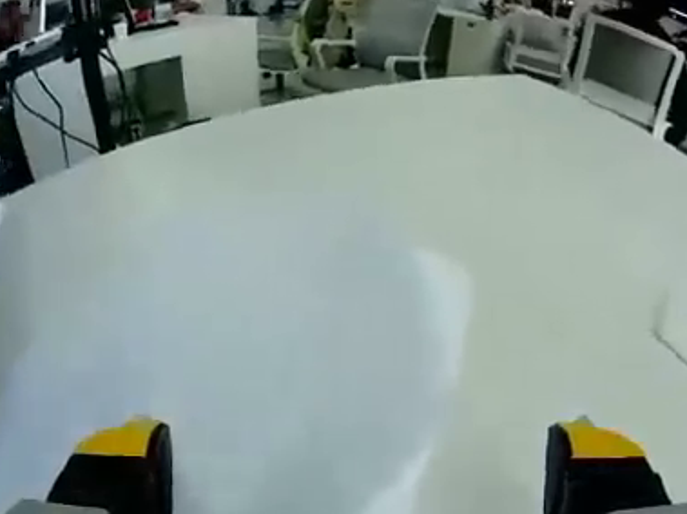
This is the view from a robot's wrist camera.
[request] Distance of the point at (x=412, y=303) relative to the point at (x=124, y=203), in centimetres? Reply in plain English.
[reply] In the real scene, the point at (x=124, y=203) and the point at (x=412, y=303) are separated by 23.5 centimetres, point to point.
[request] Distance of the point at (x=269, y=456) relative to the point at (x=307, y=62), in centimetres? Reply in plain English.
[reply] In the real scene, the point at (x=307, y=62) and the point at (x=269, y=456) are separated by 228.4 centimetres, point to point.
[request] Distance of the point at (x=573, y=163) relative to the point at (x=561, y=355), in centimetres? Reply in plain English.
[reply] In the real scene, the point at (x=561, y=355) and the point at (x=573, y=163) are separated by 29.4 centimetres, point to point.
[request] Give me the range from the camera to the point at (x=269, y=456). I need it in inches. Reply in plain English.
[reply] The distance between the lens and the point at (x=269, y=456) is 5.3 inches.
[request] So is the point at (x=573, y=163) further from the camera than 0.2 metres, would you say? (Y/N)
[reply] Y
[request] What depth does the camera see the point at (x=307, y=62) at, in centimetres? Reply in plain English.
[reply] From the lens, the point at (x=307, y=62) is about 204.8 centimetres away.
